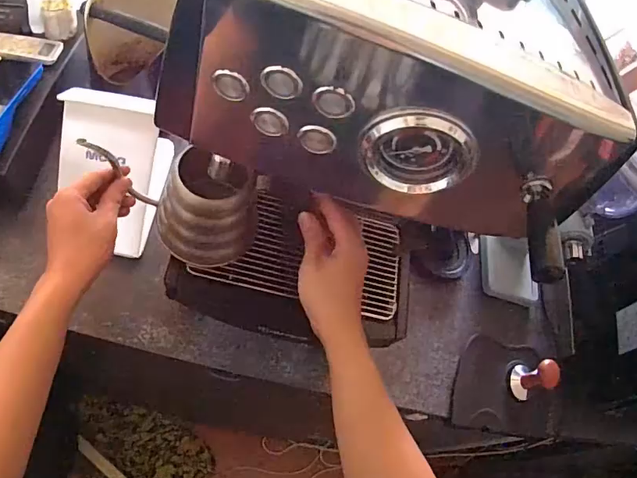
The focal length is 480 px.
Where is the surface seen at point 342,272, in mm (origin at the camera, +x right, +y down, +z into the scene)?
(23, 31, 451)

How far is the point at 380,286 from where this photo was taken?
0.58 meters

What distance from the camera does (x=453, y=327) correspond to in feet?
2.43

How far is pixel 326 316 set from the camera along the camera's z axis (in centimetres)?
44.4

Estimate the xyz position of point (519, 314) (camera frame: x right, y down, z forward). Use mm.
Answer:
(365, 124, 797)

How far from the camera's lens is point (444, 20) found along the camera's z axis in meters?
0.22

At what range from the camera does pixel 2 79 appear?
0.78m

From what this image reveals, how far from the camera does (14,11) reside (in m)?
0.60

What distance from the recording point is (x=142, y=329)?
0.59 metres

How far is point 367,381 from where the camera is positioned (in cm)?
43.0

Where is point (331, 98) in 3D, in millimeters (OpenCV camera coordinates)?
(9, -73, 246)

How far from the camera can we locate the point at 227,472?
1327 millimetres
